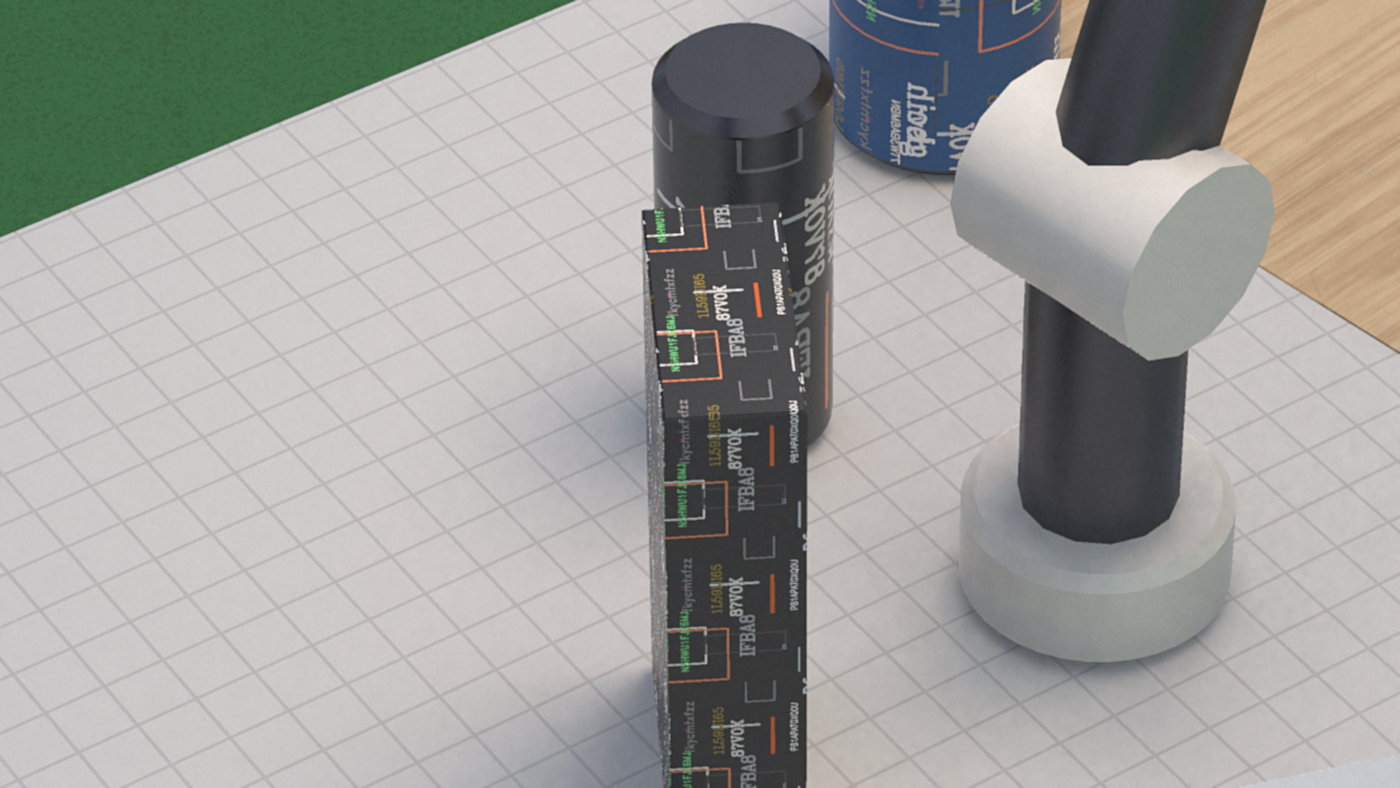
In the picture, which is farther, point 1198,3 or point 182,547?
point 182,547

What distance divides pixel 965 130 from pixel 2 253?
30.7 cm

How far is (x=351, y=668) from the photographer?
1631 mm

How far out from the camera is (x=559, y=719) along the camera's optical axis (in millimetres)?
1614

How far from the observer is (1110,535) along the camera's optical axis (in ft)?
5.29

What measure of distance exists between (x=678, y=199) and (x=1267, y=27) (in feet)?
0.99

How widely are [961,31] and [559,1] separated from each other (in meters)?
1.28

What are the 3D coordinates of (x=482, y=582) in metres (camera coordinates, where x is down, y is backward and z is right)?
(0.056, -1.658, -0.064)

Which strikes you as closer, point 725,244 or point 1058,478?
point 725,244

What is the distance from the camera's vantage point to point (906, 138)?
5.855 feet

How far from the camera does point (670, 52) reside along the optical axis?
1630 millimetres

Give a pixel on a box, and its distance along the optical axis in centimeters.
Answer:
(725, 498), 147.1 centimeters

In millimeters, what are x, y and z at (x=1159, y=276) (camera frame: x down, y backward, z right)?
(-32, -1534, 126)

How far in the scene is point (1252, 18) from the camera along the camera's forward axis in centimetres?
152.3

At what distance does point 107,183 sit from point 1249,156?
1.20 meters

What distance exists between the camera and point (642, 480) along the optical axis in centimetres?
169.1

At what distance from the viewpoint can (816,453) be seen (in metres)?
1.70

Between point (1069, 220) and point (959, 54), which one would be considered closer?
point (1069, 220)
